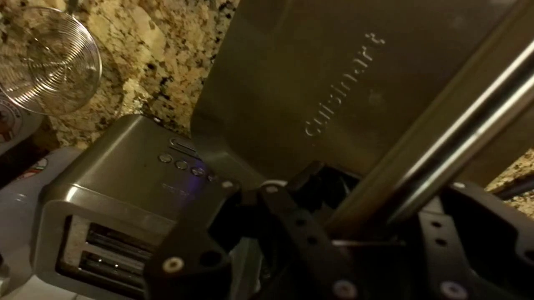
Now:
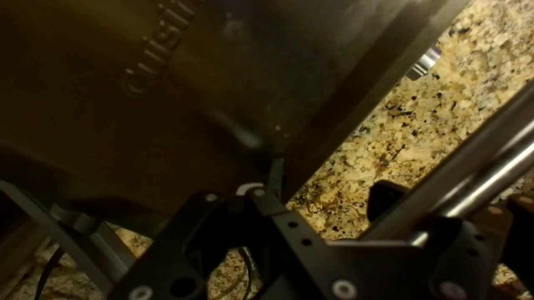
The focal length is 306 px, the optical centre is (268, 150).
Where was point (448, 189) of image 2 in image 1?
moved
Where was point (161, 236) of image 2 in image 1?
on the gripper
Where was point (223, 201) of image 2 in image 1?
on the gripper
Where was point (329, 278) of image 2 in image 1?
on the gripper
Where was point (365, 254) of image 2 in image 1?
on the gripper
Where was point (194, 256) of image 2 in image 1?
on the gripper
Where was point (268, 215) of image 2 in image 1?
on the gripper
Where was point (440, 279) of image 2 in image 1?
on the gripper
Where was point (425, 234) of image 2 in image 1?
on the gripper
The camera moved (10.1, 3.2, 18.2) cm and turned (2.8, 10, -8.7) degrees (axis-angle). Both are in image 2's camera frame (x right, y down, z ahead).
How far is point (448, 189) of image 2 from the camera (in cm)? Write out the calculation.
Same point in image 1: it moved, so can't triangulate
Depth ≈ 10.7 cm
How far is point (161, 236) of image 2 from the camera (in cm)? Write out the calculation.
Same point in image 1: it moves with the camera, so can't triangulate
Depth ≈ 9.7 cm
